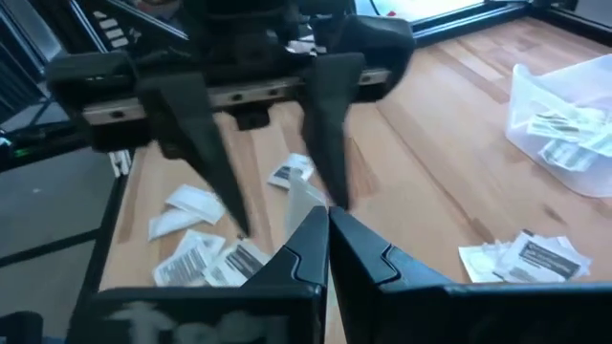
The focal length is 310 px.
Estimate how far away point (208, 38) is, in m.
0.155
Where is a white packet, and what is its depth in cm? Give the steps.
Pixel: (189, 199)
Edge pixels: (192, 213), (202, 190)
Span in the image = √((202 − 192)² + (213 − 190)²) = 25 px
Real span ≈ 3.2 cm
Depth = focal length × real span ÷ span in the image = 310 × 3.2 ÷ 25 = 39.7 cm
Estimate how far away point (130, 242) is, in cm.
35.6
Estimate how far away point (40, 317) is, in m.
0.609
